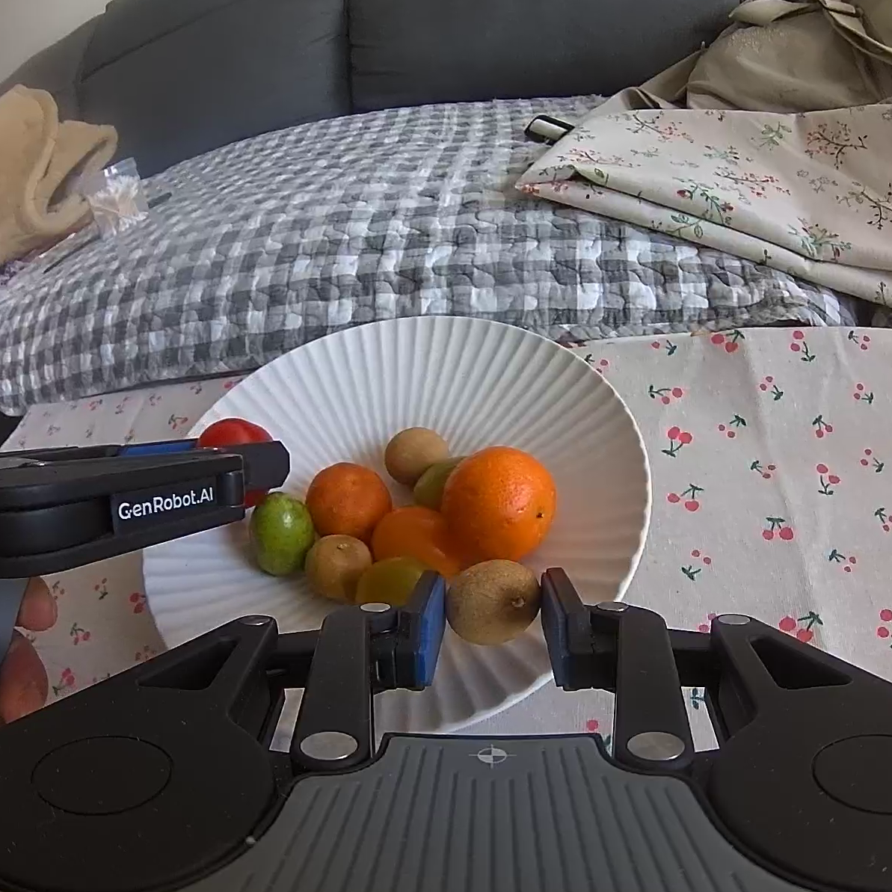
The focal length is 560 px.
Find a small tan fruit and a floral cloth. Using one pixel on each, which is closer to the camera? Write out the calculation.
Small tan fruit: pixel (494, 594), depth ≈ 12.9 cm
Floral cloth: pixel (822, 197), depth ≈ 33.5 cm
Depths: 12.9 < 33.5
Answer: small tan fruit
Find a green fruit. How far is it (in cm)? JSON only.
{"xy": [283, 531], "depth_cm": 20.9}
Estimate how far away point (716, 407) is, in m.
0.273
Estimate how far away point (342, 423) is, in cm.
27.8
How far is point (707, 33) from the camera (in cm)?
53.3
